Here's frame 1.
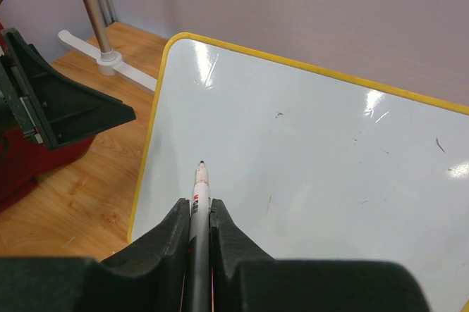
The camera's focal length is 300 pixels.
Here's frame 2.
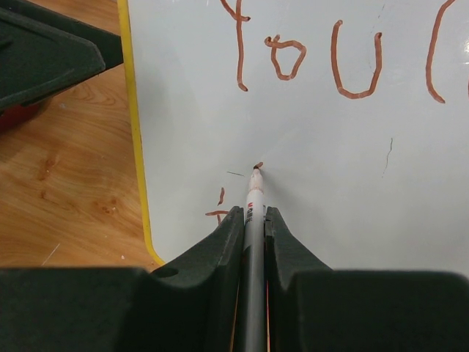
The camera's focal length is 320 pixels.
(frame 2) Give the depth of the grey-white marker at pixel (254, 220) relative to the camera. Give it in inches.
Approximately 5.1 inches.
